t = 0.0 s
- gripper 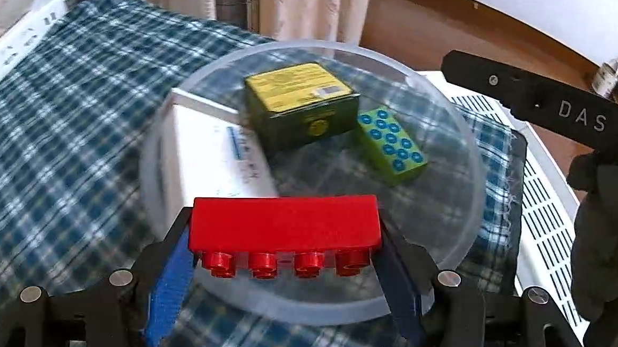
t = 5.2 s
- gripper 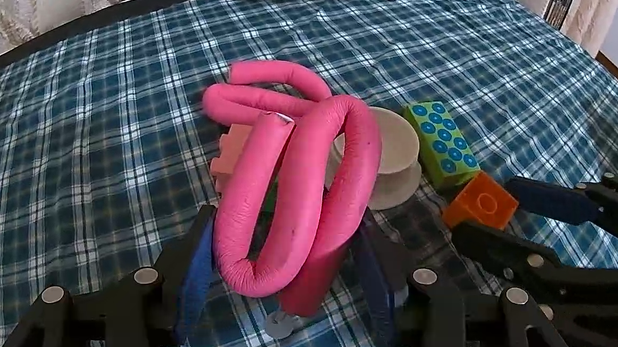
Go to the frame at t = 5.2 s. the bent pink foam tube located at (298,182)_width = 5.1 cm.
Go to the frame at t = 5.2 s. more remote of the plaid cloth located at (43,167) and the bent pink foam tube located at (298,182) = The plaid cloth.
